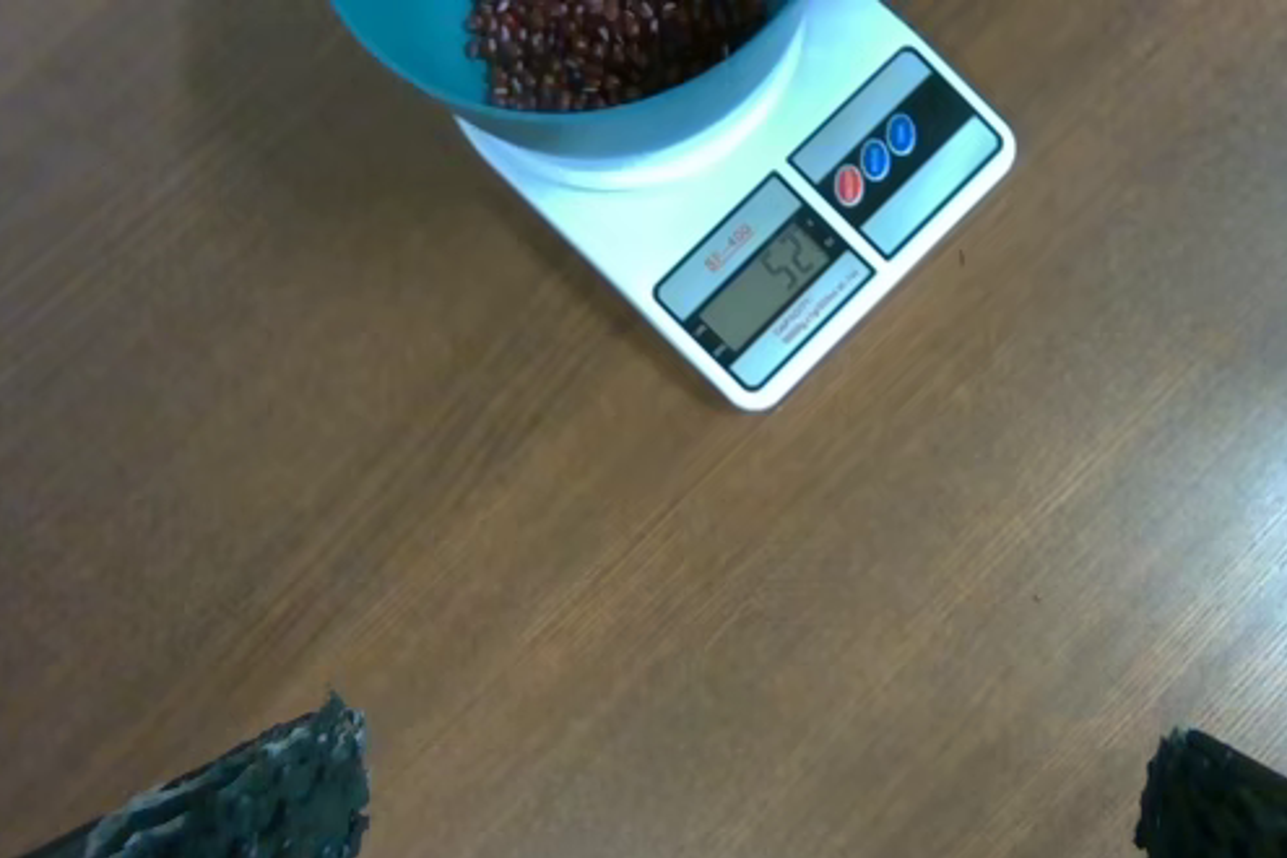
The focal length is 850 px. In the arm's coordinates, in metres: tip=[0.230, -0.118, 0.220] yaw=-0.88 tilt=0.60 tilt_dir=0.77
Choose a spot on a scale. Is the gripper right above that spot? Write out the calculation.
Scale: pixel (763, 224)
Where the gripper would land: (797, 644)
Offset right in the picture ≈ -0.013 m
Offset up in the picture ≈ 0.159 m
Picture right, in the arm's axes = (cos(yaw), sin(yaw)) = (cos(-0.88), sin(-0.88)) = (0.637, -0.771)
Picture up, in the arm's axes = (-sin(yaw), cos(yaw)) = (0.771, 0.637)
Move = offset right * picture right + offset up * picture up = -0.013 * (0.637, -0.771) + 0.159 * (0.771, 0.637) = (0.114, 0.111) m
Goal = tip + move = (0.230, -0.118) + (0.114, 0.111) = (0.344, -0.007) m
Distance to move = sqrt(0.114^2 + 0.111^2) = 0.159 m
Lined up (within 0.02 m)? 0.159 >= 0.02, so no
